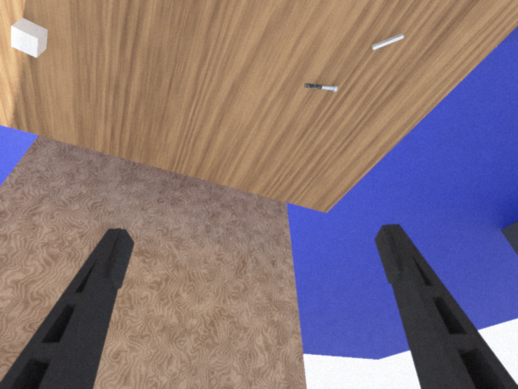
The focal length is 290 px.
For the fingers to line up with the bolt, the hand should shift 4 in to the right.
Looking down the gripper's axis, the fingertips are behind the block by 11 in.
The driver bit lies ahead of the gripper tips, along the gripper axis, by 12 in.
